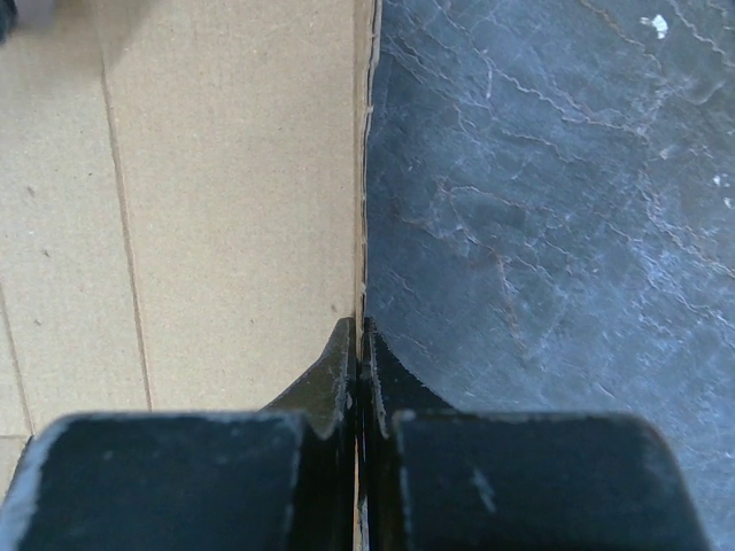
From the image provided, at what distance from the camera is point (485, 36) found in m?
0.160

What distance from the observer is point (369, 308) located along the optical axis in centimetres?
18.2

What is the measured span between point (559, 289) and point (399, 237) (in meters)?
0.071

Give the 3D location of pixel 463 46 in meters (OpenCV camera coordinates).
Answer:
(0.035, -0.083, 0.160)

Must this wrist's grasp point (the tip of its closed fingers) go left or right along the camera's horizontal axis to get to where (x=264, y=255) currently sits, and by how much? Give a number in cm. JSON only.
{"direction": "left", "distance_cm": 3.6}

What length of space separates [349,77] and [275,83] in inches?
1.02

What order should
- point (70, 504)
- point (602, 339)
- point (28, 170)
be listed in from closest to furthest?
point (70, 504) → point (28, 170) → point (602, 339)

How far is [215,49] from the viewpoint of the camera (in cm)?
15.2

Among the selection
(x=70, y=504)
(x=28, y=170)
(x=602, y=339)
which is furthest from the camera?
(x=602, y=339)

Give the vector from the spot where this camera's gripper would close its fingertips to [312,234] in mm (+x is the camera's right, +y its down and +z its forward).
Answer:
(-17, -34, 18)

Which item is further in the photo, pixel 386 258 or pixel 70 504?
pixel 386 258

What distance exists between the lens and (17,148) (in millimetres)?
158

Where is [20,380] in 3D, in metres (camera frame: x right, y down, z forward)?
(-0.141, 0.043, 0.181)

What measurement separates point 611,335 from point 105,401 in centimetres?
21.5

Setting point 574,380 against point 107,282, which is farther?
point 574,380

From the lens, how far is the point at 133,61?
0.152 m

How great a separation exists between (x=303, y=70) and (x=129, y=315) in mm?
114

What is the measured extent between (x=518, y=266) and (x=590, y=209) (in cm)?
3.6

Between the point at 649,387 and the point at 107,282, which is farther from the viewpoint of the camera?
the point at 649,387

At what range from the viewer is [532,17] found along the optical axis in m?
0.159

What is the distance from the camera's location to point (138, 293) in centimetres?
17.2

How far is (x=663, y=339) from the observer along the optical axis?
193mm

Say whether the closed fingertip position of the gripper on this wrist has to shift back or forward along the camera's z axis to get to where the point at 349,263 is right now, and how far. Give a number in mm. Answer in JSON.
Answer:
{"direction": "forward", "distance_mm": 22}

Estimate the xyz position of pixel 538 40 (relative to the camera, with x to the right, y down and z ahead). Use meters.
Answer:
(0.062, -0.085, 0.161)

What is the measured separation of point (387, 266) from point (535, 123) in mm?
78

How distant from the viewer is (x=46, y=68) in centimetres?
15.2

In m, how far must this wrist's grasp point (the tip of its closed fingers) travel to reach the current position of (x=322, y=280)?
0.031
